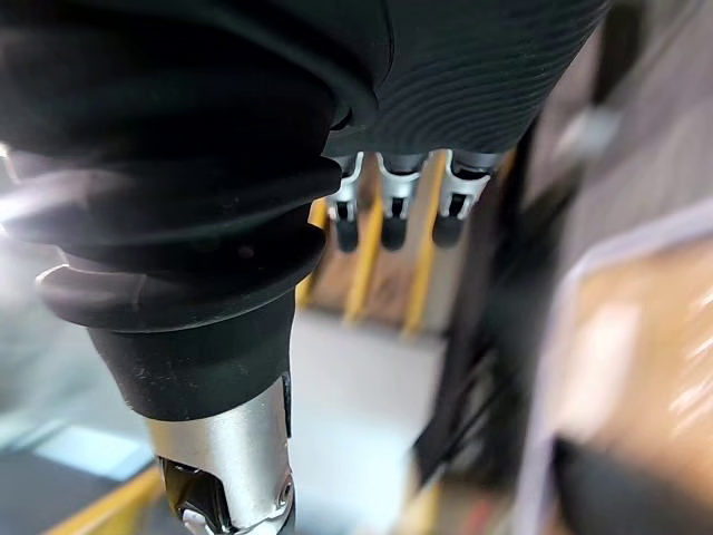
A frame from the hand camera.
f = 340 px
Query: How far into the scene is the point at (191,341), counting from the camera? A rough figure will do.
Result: 0.07 m.
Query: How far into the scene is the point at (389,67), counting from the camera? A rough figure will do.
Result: 0.06 m.
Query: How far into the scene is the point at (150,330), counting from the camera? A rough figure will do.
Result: 0.06 m.
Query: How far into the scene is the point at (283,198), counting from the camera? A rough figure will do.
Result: 0.06 m.
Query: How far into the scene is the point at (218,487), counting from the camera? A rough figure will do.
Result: 0.08 m.
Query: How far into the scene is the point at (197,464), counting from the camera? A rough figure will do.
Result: 0.08 m.
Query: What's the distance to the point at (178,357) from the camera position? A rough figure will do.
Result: 0.07 m.
